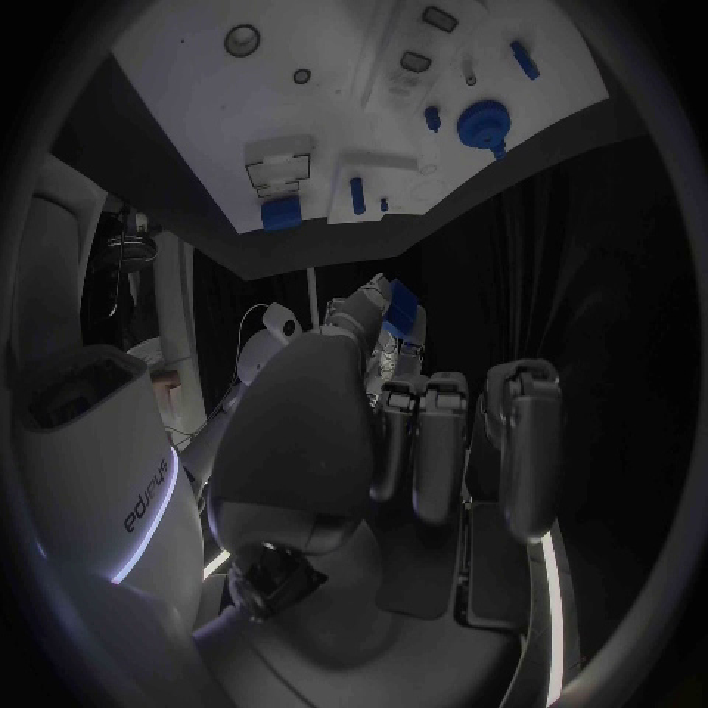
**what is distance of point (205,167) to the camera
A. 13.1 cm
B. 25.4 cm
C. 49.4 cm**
A. 13.1 cm

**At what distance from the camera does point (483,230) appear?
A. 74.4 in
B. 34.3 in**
B. 34.3 in

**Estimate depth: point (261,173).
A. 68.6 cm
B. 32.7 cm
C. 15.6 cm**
C. 15.6 cm

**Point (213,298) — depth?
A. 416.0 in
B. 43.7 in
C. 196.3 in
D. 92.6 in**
B. 43.7 in

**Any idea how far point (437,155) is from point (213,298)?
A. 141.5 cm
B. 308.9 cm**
A. 141.5 cm

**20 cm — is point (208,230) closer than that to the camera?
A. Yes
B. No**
B. No

